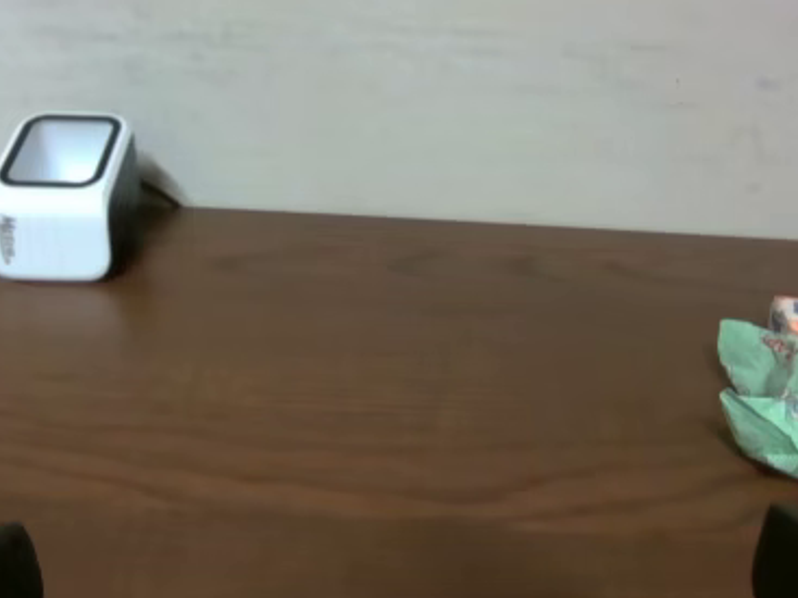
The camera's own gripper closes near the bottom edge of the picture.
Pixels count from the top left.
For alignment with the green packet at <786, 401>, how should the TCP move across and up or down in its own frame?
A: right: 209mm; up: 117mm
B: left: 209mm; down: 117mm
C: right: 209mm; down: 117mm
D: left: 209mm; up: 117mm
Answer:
C
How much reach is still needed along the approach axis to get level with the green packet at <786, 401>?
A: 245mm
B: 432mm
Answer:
A
